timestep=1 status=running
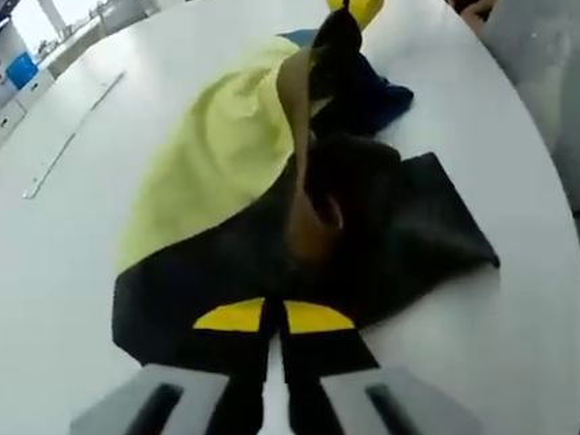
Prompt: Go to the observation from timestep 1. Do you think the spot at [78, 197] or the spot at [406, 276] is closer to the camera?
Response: the spot at [406, 276]

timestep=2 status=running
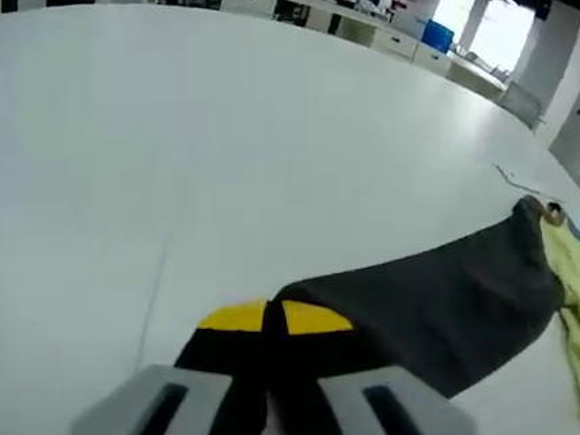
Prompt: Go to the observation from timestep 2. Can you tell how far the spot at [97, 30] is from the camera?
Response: approximately 0.371 metres

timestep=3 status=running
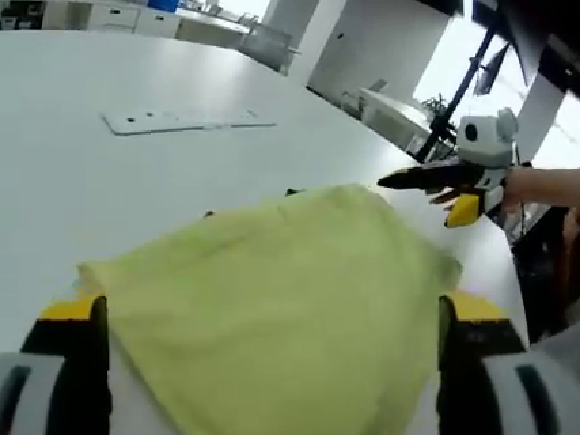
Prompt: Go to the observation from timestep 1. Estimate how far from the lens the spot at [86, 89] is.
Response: approximately 0.458 metres

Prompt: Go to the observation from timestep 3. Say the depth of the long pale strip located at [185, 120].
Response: approximately 0.348 metres

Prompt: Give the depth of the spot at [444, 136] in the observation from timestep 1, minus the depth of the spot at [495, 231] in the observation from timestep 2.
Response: -0.065 metres

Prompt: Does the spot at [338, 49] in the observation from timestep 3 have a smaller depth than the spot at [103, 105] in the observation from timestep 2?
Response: no

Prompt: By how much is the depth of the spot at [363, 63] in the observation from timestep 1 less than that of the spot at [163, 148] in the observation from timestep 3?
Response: 0.092 metres

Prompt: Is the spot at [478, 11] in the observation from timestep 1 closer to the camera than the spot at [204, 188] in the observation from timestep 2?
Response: no

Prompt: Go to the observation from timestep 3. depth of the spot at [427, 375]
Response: approximately 0.193 metres

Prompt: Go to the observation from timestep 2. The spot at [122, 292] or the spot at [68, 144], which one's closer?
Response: the spot at [122, 292]

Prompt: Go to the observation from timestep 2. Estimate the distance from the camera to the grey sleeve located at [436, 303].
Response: approximately 0.162 metres

